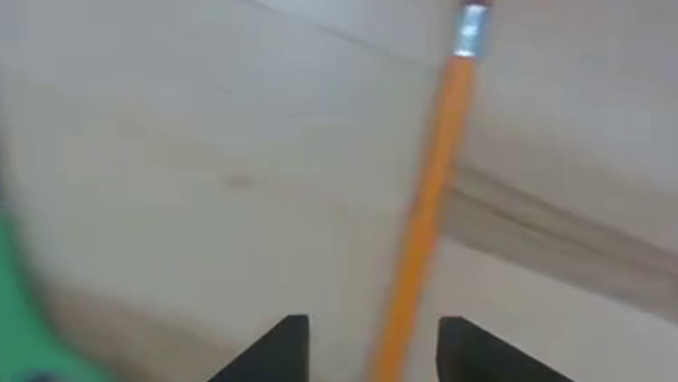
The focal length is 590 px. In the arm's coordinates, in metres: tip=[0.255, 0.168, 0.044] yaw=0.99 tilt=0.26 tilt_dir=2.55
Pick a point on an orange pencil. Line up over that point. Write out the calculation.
Orange pencil: at (413, 252)
Spot straight below the gripper: (353, 278)
Gap right in the picture ~ 0.018 m
Gap up in the picture ~ 0.008 m
Picture right, in the arm's axes = (cos(yaw), sin(yaw)) = (cos(0.99), sin(0.99)) = (0.549, 0.836)
Picture up, in the arm's axes = (-sin(yaw), cos(yaw)) = (-0.836, 0.549)
Move = gap right * picture right + gap up * picture up = 0.018 * (0.549, 0.836) + 0.008 * (-0.836, 0.549) = (0.003, 0.019) m
Target = tip + move = (0.255, 0.168) + (0.003, 0.019) = (0.258, 0.187) m
Length of the move = sqrt(0.003**2 + 0.019**2) = 0.019 m
Lined up before moving (within 0.02 m)? 0.019 < 0.02, so yes
